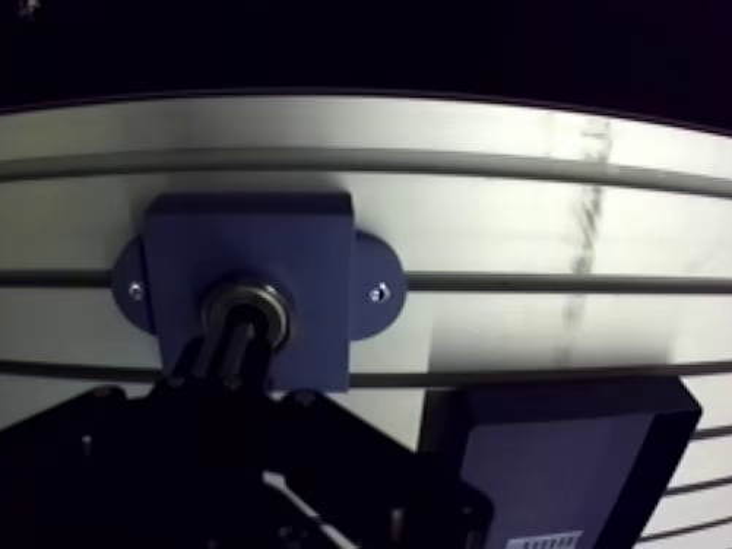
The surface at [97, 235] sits 8.3 inches from the camera.
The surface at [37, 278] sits 8.7 inches from the camera.
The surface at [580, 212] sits 8.6 inches from the camera.
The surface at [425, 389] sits 10.0 inches from the camera.
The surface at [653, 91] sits 8.0 inches from the camera.
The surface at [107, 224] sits 8.2 inches from the camera.
